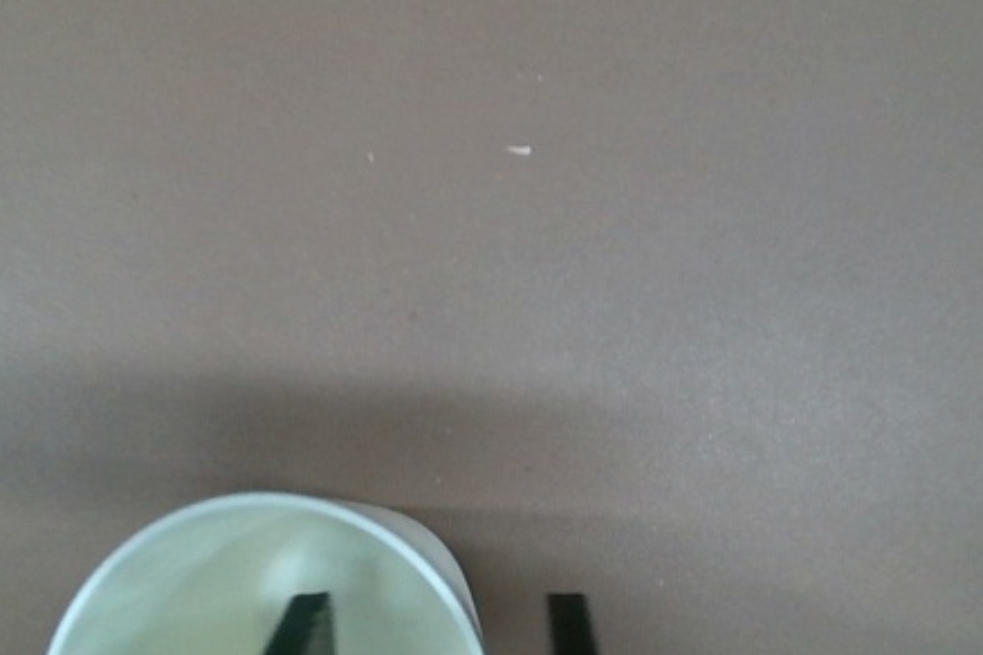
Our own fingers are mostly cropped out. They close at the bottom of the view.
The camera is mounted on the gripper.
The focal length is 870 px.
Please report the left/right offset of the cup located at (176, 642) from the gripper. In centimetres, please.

Maybe 5.4 centimetres left.

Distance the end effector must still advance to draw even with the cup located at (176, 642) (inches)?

0.4 inches more.

